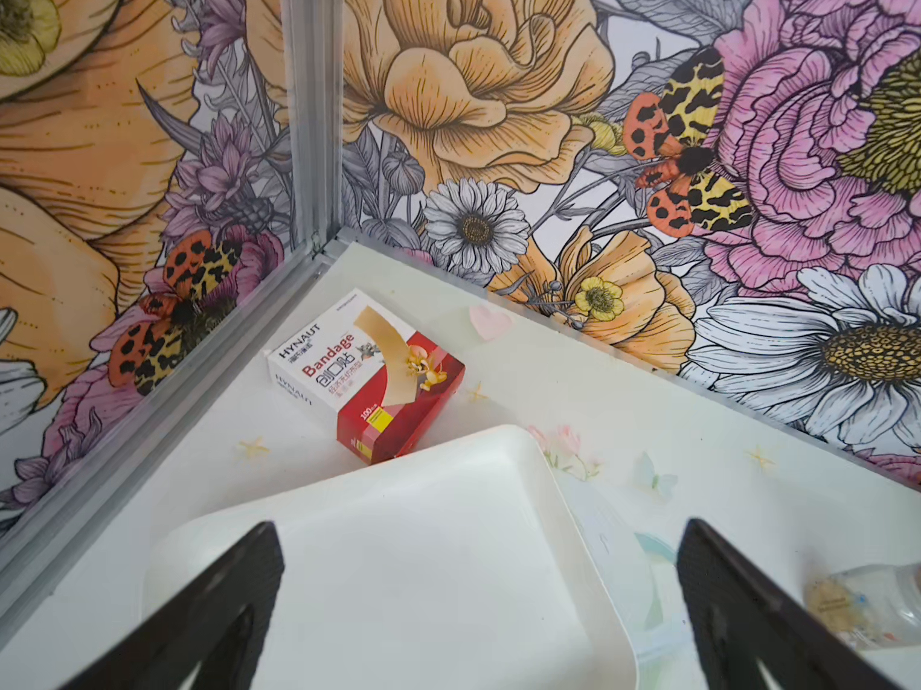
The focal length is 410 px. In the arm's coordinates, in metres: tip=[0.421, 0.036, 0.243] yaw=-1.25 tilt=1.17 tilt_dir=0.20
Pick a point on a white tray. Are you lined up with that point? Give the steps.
White tray: pixel (443, 588)
Going straight down, the gripper lands at: (384, 626)
Gap right in the image ≈ 0.039 m
Gap up in the image ≈ 0.022 m
Image right, in the arm's axes = (cos(yaw), sin(yaw)) = (cos(-1.25), sin(-1.25)) = (0.315, -0.949)
Image up, in the arm's axes = (-sin(yaw), cos(yaw)) = (0.949, 0.315)
Move = gap right × image right + gap up × image up = 0.039 × (0.315, -0.949) + 0.022 × (0.949, 0.315) = (0.033, -0.030) m
Goal = tip + move = (0.421, 0.036) + (0.033, -0.030) = (0.454, 0.006) m
Length of the move = √(0.033² + (-0.030)²) = 0.045 m
Lined up (within 0.02 m)? 0.045 ≥ 0.02, so no
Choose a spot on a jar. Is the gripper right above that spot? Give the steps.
Jar: pixel (882, 605)
Going straight down, the gripper lands at: (384, 626)
Gap right in the image ≈ 0.372 m
Gap up in the image ≈ 0.016 m
Image right, in the arm's axes = (cos(yaw), sin(yaw)) = (cos(-1.25), sin(-1.25)) = (0.315, -0.949)
Image up, in the arm's axes = (-sin(yaw), cos(yaw)) = (0.949, 0.315)
Move = gap right × image right + gap up × image up = 0.372 × (0.315, -0.949) + 0.016 × (0.949, 0.315) = (0.132, -0.348) m
Goal = tip + move = (0.421, 0.036) + (0.132, -0.348) = (0.553, -0.312) m
Length of the move = √(0.132² + (-0.348)²) = 0.372 m
Lined up (within 0.02 m)? 0.372 ≥ 0.02, so no
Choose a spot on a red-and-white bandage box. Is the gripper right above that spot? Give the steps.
Red-and-white bandage box: pixel (371, 376)
Going straight down, the gripper lands at: (384, 626)
Gap right in the image ≈ -0.039 m
Gap up in the image ≈ 0.156 m
Image right, in the arm's axes = (cos(yaw), sin(yaw)) = (cos(-1.25), sin(-1.25)) = (0.315, -0.949)
Image up, in the arm's axes = (-sin(yaw), cos(yaw)) = (0.949, 0.315)
Move = gap right × image right + gap up × image up = -0.039 × (0.315, -0.949) + 0.156 × (0.949, 0.315) = (0.136, 0.086) m
Goal = tip + move = (0.421, 0.036) + (0.136, 0.086) = (0.557, 0.122) m
Length of the move = √(0.136² + 0.086²) = 0.161 m
Lined up (within 0.02 m)? 0.161 ≥ 0.02, so no
